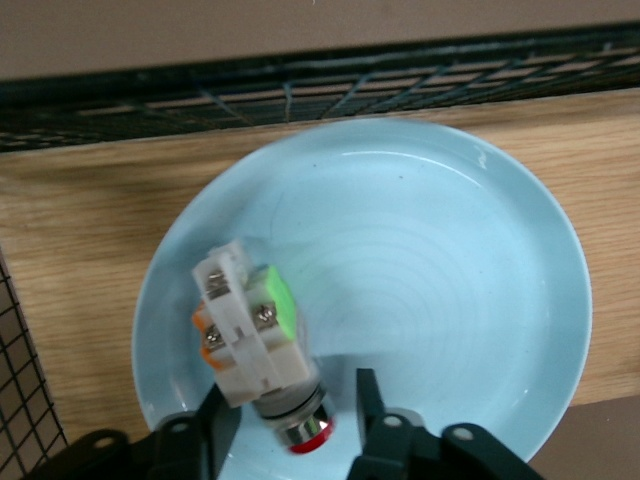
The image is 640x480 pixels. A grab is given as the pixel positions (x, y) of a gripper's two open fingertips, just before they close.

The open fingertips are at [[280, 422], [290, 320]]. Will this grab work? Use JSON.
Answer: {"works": false, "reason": "too_narrow"}

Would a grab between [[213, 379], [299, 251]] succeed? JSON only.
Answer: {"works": true}

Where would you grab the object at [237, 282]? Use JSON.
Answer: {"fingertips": [[210, 371], [327, 310]]}

